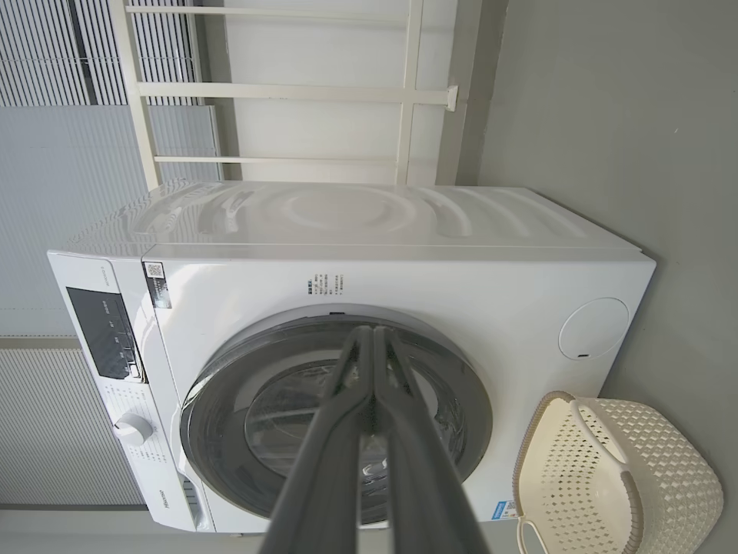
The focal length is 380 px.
point <729, 450> range from camera: 411 mm
point <310, 373> distance from point <88, 282>: 302 mm
dist point <551, 298> to point <61, 160>: 1350 mm
distant one of point <663, 97>, point <61, 160>: Point <61, 160>
point <518, 488> distance from viewpoint: 636 mm
